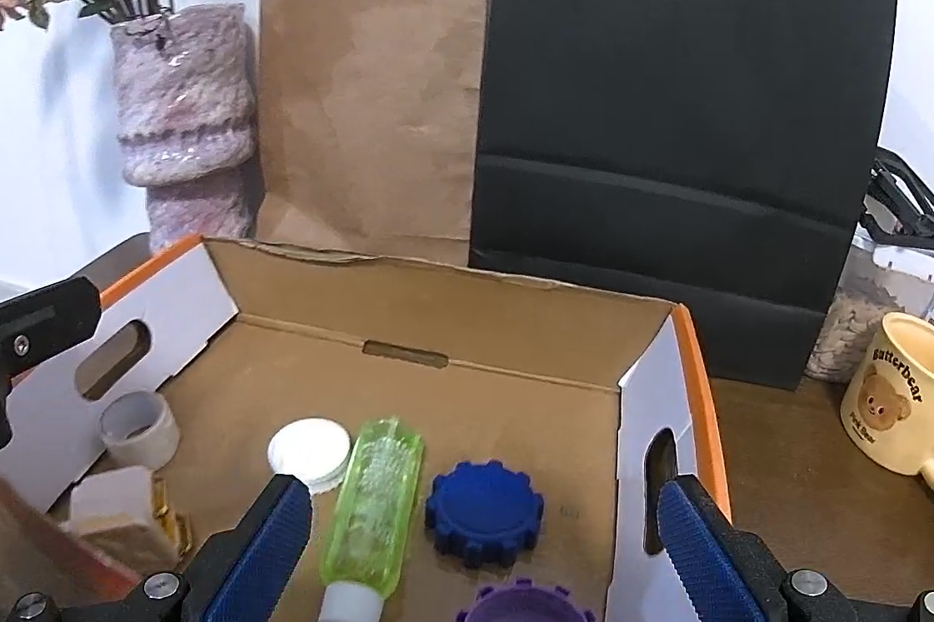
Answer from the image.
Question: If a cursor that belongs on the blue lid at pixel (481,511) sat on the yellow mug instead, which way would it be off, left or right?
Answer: right

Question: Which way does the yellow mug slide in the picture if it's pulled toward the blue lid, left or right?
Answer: left

